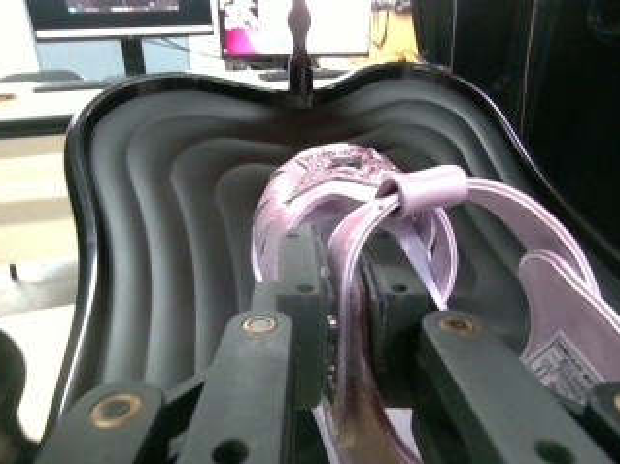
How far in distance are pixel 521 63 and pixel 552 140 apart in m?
0.284

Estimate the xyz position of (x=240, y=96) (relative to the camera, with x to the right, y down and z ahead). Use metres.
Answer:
(-0.046, -0.089, 0.274)

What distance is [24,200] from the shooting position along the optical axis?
1.168 m

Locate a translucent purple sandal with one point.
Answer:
(339, 183)

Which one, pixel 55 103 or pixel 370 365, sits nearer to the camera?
pixel 370 365

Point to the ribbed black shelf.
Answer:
(164, 241)

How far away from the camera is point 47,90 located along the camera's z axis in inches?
50.37

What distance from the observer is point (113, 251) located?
0.194m

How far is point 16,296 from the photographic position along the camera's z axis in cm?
166.4

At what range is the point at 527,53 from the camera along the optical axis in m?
1.419

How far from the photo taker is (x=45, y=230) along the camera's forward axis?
1268mm

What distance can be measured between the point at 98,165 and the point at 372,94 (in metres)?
0.187

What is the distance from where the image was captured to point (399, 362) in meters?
0.082

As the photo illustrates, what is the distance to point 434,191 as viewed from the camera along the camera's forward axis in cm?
9.9

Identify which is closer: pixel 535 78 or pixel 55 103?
pixel 55 103

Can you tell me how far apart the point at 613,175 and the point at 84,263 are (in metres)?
1.448

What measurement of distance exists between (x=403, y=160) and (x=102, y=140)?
0.181m

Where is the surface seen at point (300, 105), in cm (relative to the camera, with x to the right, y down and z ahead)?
(-0.7, -8.4, 28.1)

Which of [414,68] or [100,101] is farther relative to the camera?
[414,68]
